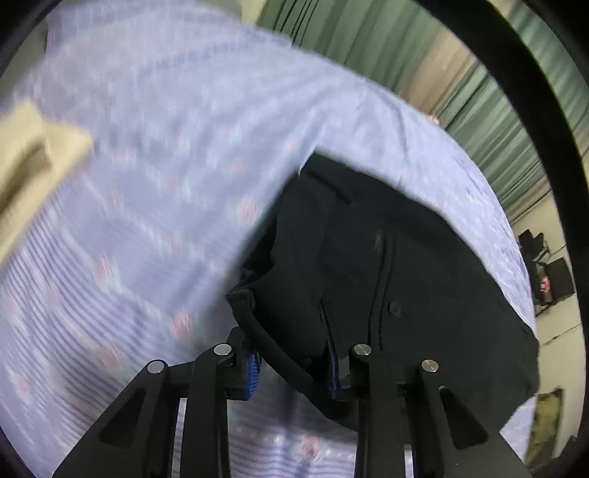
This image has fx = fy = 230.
[request] Distance of the surface at (347, 296) from the lens, in centimetres?
[reply] Approximately 17.1 centimeters.
[request] What's the camera depth reading for the surface at (319, 280), in centimetres?
[reply] Approximately 16.9 centimeters.
[request] Is the surface at (330, 272) further away from the camera than the surface at (233, 411)?
[reply] Yep.
